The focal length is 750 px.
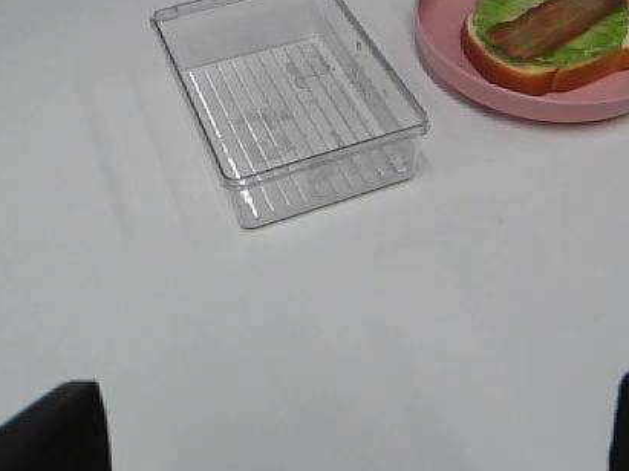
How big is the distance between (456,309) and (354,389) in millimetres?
78

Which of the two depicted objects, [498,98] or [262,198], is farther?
[498,98]

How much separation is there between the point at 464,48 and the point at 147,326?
318mm

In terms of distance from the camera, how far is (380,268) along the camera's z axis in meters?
0.452

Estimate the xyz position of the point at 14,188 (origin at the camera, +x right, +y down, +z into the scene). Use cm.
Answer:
(-19.5, -3.1, 50.9)

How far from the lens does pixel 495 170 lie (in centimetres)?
50.0

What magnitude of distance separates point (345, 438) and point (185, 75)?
31.9 cm

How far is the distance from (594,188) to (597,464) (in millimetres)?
191

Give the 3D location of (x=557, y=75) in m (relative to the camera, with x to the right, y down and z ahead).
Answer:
(0.173, -0.113, 0.527)

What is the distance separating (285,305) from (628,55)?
12.44 inches

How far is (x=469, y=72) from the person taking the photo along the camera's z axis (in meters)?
0.558

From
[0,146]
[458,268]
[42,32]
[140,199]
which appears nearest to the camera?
[458,268]

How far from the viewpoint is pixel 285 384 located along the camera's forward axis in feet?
1.326

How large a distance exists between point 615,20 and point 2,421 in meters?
0.483

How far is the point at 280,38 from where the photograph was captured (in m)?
0.596

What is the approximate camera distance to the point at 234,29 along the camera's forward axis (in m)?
0.576

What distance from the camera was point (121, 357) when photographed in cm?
42.1

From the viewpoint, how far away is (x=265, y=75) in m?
0.576

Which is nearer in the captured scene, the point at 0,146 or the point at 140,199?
the point at 140,199

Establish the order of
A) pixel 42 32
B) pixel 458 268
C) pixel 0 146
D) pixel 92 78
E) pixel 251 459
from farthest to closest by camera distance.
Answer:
1. pixel 42 32
2. pixel 92 78
3. pixel 0 146
4. pixel 458 268
5. pixel 251 459

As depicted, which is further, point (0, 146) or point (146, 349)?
point (0, 146)

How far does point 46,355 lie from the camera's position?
0.424 meters

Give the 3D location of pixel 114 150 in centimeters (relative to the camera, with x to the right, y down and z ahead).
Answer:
(-13.7, -5.8, 53.0)
